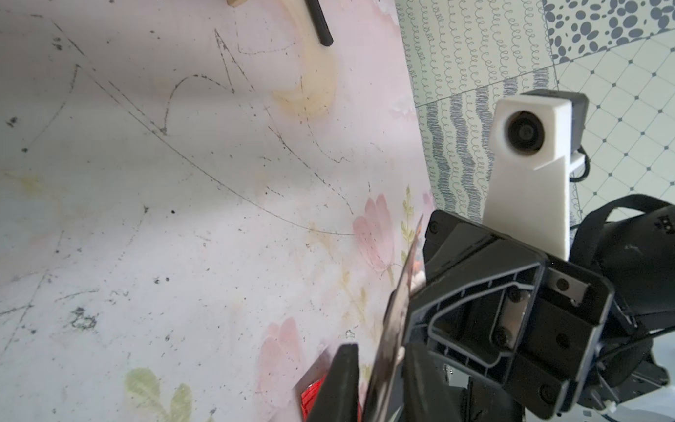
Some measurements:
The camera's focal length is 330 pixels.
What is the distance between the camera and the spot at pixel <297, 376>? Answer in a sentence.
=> The depth at the spot at pixel <297, 376> is 0.318 m.
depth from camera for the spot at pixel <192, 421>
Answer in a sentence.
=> The distance between the lens and the spot at pixel <192, 421> is 0.243 m.
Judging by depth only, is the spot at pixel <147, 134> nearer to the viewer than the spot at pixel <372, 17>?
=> Yes.
